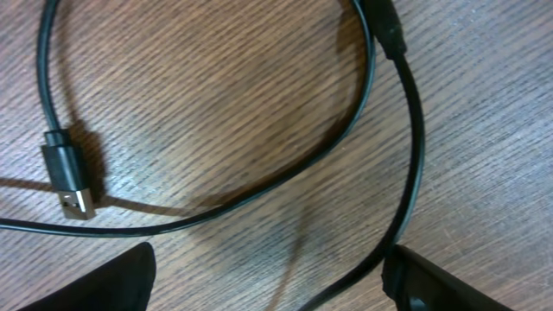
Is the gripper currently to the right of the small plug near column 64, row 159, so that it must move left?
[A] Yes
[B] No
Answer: A
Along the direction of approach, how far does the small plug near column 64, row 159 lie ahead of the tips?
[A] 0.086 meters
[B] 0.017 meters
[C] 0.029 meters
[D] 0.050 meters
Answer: B
